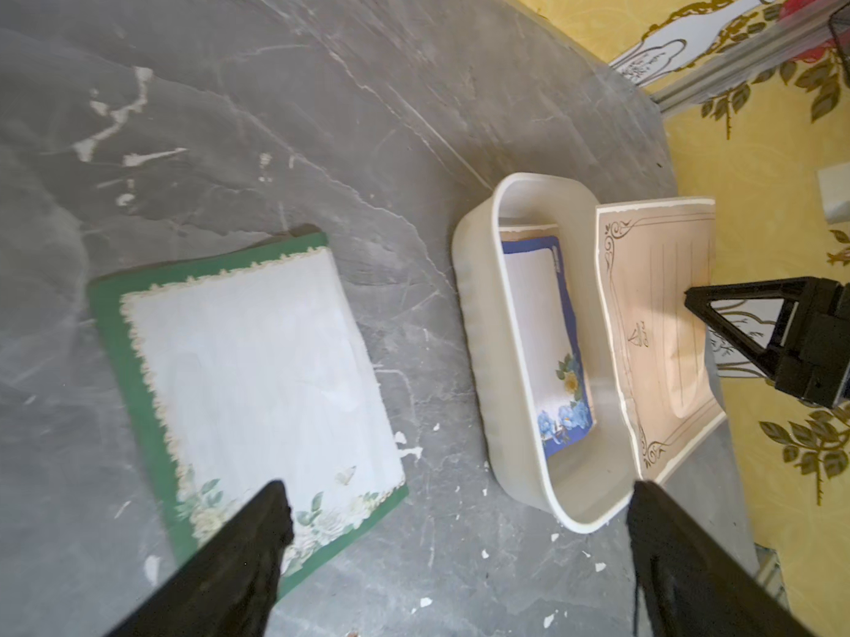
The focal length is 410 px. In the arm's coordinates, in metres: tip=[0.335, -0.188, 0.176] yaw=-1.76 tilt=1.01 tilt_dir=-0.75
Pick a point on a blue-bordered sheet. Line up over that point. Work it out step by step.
Blue-bordered sheet: pixel (544, 349)
Where the gripper would land: (252, 458)
Error right in the image: about 0.226 m
Error up in the image: about 0.074 m
Image right, in the arm's axes = (cos(yaw), sin(yaw)) = (cos(-1.76), sin(-1.76)) = (-0.188, -0.982)
Image up, in the arm's axes = (-sin(yaw), cos(yaw)) = (0.982, -0.188)
Move = error right * image right + error up * image up = 0.226 * (-0.188, -0.982) + 0.074 * (0.982, -0.188) = (0.030, -0.236) m
New position = tip + move = (0.335, -0.188) + (0.030, -0.236) = (0.365, -0.424) m
Length of the move = sqrt(0.030^2 + (-0.236)^2) = 0.238 m
Lined up before moving (within 0.02 m)? 0.238 >= 0.02, so no
